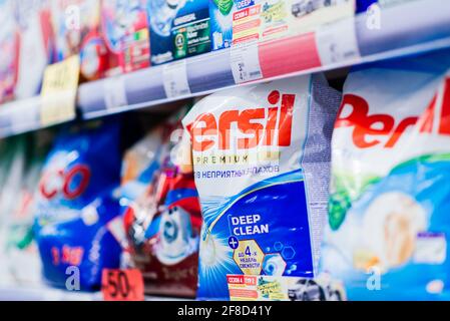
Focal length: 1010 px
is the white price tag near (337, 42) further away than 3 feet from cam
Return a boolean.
True
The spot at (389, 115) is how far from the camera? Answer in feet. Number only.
4.4
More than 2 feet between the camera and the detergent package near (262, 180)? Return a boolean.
True
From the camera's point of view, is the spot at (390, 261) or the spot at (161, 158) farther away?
spot at (161, 158)
